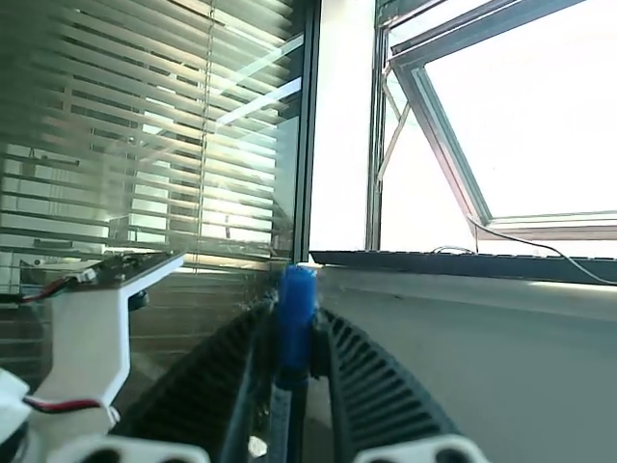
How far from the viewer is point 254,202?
2.470ft

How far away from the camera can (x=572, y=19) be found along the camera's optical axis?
0.72 m

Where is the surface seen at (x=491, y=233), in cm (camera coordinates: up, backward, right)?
(-0.4, -100.6, 39.7)

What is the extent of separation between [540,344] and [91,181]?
59.3 cm

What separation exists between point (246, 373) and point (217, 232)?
634 millimetres

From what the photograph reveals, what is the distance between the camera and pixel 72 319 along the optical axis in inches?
6.17

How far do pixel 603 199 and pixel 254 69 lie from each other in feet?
2.23

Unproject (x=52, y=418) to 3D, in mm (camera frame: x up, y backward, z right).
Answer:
(-59, -138, -85)

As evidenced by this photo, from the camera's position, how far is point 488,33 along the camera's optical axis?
79.0cm

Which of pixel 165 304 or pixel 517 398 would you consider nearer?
pixel 517 398

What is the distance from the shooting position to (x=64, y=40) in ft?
1.96

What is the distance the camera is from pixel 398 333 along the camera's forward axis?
0.59m

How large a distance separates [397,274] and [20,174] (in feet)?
1.64

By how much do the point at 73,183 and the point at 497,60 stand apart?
0.77m

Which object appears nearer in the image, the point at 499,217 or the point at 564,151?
the point at 564,151

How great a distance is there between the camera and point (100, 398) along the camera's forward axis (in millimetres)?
145

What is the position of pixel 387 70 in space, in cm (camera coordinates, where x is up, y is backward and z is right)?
(34.3, -92.5, 14.4)

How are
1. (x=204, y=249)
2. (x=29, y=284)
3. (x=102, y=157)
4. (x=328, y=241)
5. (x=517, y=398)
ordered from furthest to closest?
(x=328, y=241) > (x=204, y=249) > (x=102, y=157) > (x=29, y=284) > (x=517, y=398)

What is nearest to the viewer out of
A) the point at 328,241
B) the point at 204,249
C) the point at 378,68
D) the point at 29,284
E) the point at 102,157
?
the point at 29,284

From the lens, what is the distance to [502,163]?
934 millimetres

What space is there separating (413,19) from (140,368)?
82.9 centimetres

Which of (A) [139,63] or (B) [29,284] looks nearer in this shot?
(B) [29,284]

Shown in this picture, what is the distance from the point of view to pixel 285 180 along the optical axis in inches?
30.96
